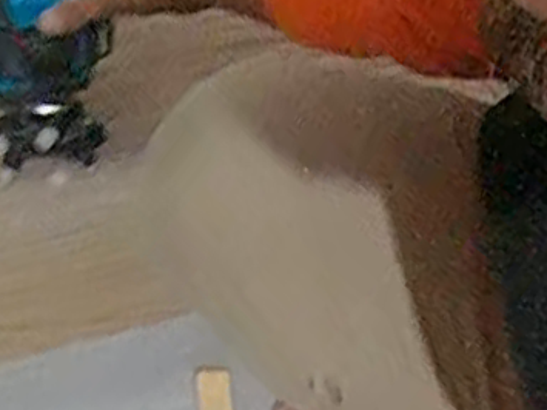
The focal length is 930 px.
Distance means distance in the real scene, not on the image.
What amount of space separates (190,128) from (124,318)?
0.203 metres

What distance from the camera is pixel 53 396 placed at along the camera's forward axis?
2.414 ft

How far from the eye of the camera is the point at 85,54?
2.633ft

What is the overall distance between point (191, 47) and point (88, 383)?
13.04 inches

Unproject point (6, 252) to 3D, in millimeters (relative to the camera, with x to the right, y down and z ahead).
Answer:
(-240, 41, 824)

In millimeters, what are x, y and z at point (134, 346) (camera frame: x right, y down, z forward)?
(-118, 120, 782)

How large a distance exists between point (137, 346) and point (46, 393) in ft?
0.290

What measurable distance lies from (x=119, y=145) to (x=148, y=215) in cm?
7.1

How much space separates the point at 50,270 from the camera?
83.3 cm

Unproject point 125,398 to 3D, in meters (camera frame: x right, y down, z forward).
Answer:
(-0.121, 0.158, 0.748)

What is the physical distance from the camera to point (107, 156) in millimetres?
880

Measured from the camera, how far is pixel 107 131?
2.844 feet

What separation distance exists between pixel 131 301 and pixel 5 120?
0.642 ft

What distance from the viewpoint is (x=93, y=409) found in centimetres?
73.3

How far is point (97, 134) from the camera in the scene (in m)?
0.865

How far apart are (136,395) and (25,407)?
3.57 inches

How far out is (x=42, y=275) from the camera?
82.7cm

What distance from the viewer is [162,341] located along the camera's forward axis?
787 mm
